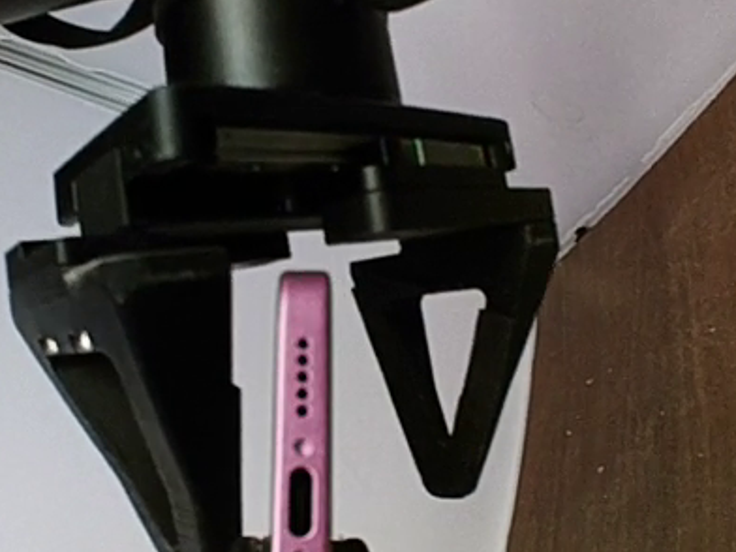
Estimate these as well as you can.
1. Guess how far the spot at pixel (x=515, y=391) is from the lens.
Looks like 0.815 m.
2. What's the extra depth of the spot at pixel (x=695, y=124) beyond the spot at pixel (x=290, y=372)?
Roughly 0.523 m farther from the camera.
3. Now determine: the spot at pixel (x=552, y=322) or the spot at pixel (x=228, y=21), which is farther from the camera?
I think the spot at pixel (x=552, y=322).
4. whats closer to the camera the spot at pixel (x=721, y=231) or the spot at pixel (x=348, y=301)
The spot at pixel (x=721, y=231) is closest.
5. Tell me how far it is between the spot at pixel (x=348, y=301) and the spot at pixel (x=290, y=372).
~0.717 m
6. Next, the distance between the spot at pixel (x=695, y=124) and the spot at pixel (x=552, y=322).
Somewhere around 0.310 m.
